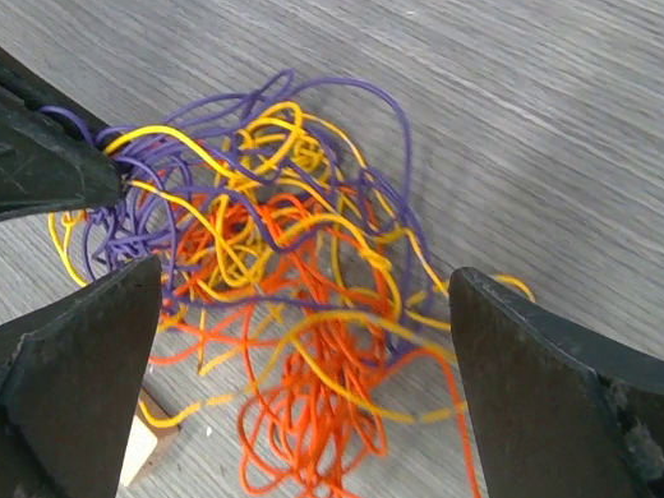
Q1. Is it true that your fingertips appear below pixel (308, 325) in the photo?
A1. no

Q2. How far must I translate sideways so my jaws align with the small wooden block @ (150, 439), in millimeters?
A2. left: 58

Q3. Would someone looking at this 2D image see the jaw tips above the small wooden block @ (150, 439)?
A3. yes

